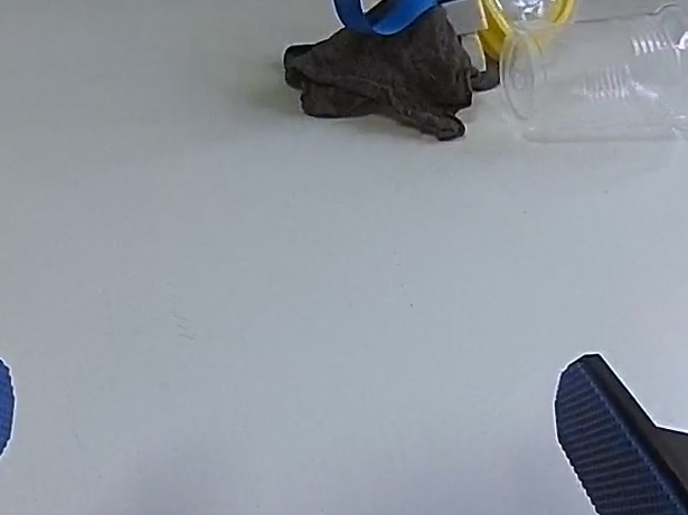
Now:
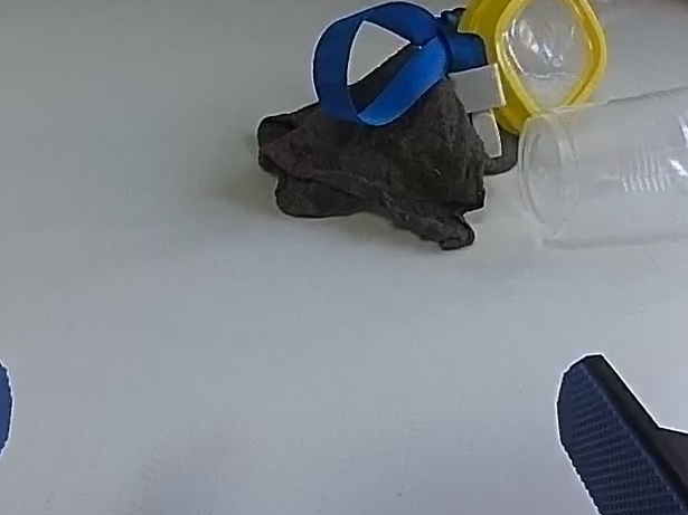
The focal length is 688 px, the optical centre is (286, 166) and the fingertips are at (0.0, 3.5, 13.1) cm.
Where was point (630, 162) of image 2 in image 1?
[596, 82]
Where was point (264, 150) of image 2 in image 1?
[291, 64]
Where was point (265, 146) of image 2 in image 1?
[292, 61]
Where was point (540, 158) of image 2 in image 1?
[517, 68]
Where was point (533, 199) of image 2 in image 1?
[512, 103]
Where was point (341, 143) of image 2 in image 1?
[355, 54]
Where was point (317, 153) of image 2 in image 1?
[335, 63]
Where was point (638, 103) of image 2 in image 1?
[598, 25]
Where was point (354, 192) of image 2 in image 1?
[366, 94]
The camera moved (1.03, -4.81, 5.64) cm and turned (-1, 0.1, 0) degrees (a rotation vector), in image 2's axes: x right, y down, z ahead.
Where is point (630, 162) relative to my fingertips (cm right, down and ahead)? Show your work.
Match in image 1: (596, 82)
Lens distortion: too large to triangulate
Depth by eye ~ 24.1 cm
Right of the camera ~ 13.2 cm
Down from the camera ~ -0.2 cm
From the fingertips = (right, down, depth) - fingertips = (13.2, -0.2, 24.1) - (0.0, 3.5, 13.1) = (13.2, -3.7, 11.0) cm
Between the fingers? no
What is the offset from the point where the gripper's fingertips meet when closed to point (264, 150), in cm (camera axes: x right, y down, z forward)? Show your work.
Match in image 1: (291, 64)
Lens distortion: small
Corrected for the turn = (291, 64) rotated by (1, -0.1, 0) degrees = (290, 52)
Disparity in y = 52 - 150 = -98 px
Pixels from centre = 52 - 166 = -114 px
Depth = (focal length * move down - pixels from centre * move ahead) / disparity = (688 * (-4.81) - (-114) * 5.64) / (-98) = (-3309.28 - (-642.96)) / (-98) = -2666.32 / (-98) = 27.2 cm
Right of the camera = (x - centre x) * depth / focal length = (264 - 286) * 27.2 / 688 = -0.9 cm
Down from the camera = (y - centre y) * depth / focal length = (150 - 166) * 27.2 / 688 = -0.6 cm
From the fingertips = (right, down, depth) - fingertips = (-0.9, -0.6, 27.2) - (0.0, 3.5, 13.1) = (-0.9, -4.1, 14.1) cm
Between the fingers? no
